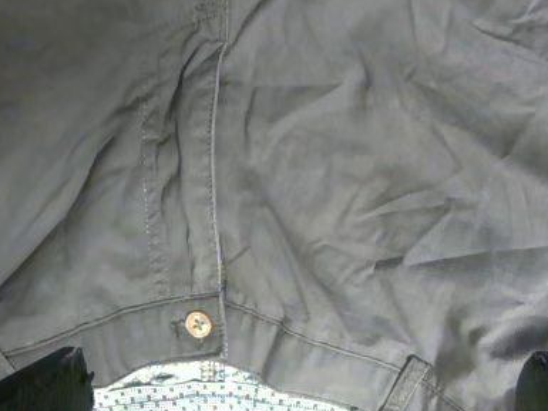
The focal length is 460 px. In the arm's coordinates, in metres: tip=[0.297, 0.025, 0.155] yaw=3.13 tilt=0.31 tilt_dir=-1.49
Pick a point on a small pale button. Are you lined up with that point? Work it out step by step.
Small pale button: at (198, 322)
Going straight down, the gripper lands at: (313, 231)
Offset right in the image ≈ -0.066 m
Offset up in the image ≈ -0.055 m
Image right, in the arm's axes = (cos(yaw), sin(yaw)) = (cos(3.13), sin(3.13)) = (-1.000, 0.012)
Image up, in the arm's axes = (-sin(yaw), cos(yaw)) = (-0.012, -1.000)
Move = offset right · image right + offset up · image up = -0.066 · (-1.000, 0.012) + (-0.055) · (-0.012, -1.000) = (0.067, 0.054) m
Target = tip + move = (0.297, 0.025) + (0.067, 0.054) = (0.364, 0.079) m
Length of the move = √(0.067² + 0.054²) = 0.086 m
Lined up (within 0.02 m)? 0.086 ≥ 0.02, so no
